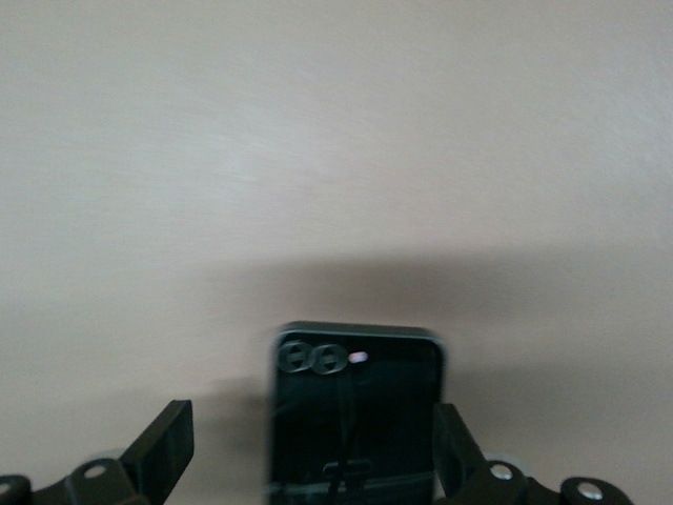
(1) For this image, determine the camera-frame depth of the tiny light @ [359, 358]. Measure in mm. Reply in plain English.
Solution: The range from the camera to the tiny light @ [359, 358] is 163mm.
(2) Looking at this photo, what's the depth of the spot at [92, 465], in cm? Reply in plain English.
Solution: The spot at [92, 465] sits 10.4cm from the camera.
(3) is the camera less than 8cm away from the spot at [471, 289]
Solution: no
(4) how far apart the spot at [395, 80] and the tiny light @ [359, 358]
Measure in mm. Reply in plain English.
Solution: Going straight from the spot at [395, 80] to the tiny light @ [359, 358] covers 113mm.
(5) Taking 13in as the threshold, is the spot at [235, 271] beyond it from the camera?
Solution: no
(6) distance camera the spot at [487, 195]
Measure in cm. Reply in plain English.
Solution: From the lens, the spot at [487, 195] is about 17.0cm away.
